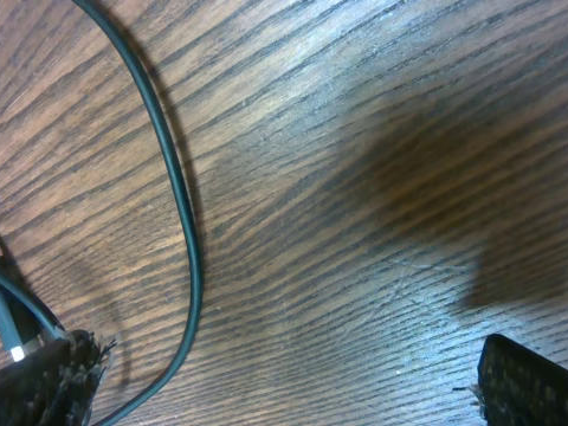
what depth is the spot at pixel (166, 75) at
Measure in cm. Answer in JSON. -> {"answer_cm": 11.5}
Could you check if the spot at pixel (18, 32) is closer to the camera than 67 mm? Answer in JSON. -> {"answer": false}
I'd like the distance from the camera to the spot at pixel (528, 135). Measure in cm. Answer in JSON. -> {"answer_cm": 9.1}
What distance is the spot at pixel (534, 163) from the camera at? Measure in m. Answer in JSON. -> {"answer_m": 0.093}
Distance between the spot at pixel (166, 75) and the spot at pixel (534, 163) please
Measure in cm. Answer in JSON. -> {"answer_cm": 10.4}
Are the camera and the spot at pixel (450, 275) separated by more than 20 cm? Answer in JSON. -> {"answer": false}
